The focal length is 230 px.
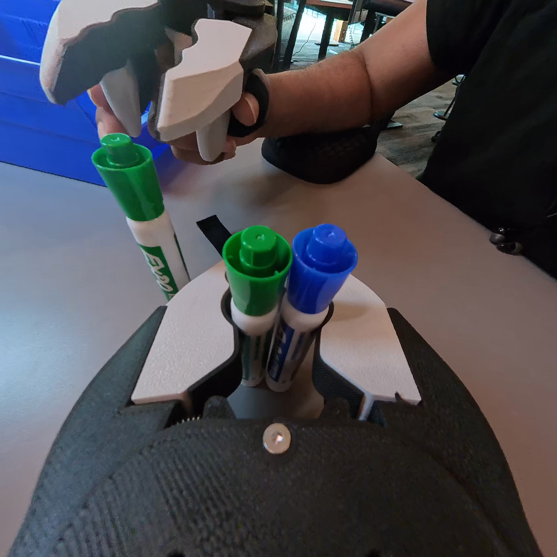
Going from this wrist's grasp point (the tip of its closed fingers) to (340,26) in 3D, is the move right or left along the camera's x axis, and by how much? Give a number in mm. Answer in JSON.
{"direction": "right", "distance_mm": 902}

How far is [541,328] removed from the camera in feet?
0.665

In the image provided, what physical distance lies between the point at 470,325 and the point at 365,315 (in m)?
0.170

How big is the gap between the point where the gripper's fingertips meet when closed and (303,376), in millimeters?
77

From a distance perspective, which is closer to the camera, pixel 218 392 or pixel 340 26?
pixel 218 392

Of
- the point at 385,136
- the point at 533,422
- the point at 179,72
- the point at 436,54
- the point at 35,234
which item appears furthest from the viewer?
the point at 385,136

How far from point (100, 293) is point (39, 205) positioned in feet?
0.429

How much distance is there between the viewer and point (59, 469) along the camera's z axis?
0.048 meters

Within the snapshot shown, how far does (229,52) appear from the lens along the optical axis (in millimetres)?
113

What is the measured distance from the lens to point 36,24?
0.306 metres

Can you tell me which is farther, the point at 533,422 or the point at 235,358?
the point at 533,422

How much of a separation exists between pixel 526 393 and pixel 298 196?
0.857ft

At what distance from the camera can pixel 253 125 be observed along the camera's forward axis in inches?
6.00

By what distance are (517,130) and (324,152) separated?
192mm

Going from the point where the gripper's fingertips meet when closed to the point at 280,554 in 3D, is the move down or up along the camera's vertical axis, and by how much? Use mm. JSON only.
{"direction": "down", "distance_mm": 52}

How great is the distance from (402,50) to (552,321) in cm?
34.1

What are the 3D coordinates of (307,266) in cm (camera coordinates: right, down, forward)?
(0.8, -0.3, 6.4)

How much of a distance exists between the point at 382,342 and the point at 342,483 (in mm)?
44

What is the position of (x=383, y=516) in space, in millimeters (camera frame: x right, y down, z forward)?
(18, 41, 40)

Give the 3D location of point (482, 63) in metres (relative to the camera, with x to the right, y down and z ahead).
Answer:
(0.216, -0.228, 0.248)

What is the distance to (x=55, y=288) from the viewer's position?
0.568 ft

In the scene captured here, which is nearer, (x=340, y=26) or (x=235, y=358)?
(x=235, y=358)

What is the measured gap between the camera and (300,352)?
0.101 metres

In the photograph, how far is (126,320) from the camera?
16.5 centimetres

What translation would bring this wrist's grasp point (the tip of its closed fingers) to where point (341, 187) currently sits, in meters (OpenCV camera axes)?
(0.081, -0.108, 0.156)

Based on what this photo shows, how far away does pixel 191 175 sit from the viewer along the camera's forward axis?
27.8cm

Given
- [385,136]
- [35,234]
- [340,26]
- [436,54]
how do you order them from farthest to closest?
[340,26], [385,136], [436,54], [35,234]
